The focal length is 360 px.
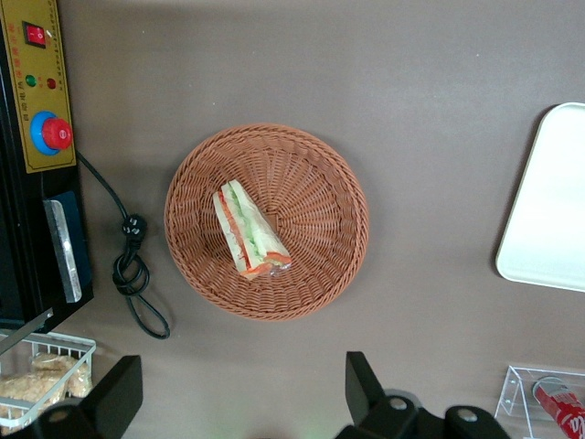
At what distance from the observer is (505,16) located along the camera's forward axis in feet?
1.514

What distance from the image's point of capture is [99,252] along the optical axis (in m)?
0.595

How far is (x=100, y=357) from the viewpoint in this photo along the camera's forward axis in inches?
25.67

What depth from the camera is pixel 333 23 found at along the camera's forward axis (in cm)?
47.8

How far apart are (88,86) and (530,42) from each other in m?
0.623

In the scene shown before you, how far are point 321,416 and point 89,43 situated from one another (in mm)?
722

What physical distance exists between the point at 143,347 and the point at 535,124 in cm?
72.6

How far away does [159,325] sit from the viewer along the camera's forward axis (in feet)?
2.047

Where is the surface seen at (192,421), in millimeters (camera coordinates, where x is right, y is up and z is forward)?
(-197, -379, 678)

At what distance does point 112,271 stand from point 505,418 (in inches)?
28.87

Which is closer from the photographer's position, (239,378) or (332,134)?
(332,134)

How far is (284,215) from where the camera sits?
0.533m

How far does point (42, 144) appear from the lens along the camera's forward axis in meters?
0.470

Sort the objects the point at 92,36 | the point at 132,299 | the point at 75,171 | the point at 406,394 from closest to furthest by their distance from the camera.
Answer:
the point at 406,394 → the point at 92,36 → the point at 75,171 → the point at 132,299

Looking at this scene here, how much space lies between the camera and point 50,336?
63.7 cm

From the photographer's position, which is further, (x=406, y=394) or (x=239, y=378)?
(x=239, y=378)

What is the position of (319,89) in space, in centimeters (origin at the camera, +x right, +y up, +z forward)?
(3.5, 19.1, 50.2)

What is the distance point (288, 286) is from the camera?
0.565 meters

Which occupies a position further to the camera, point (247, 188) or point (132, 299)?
point (132, 299)

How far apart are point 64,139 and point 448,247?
23.20 inches

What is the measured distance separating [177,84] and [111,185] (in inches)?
7.59

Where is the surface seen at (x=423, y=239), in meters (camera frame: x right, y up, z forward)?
(0.200, -0.024, 0.550)

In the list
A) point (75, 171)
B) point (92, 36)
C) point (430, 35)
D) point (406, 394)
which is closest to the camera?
point (406, 394)
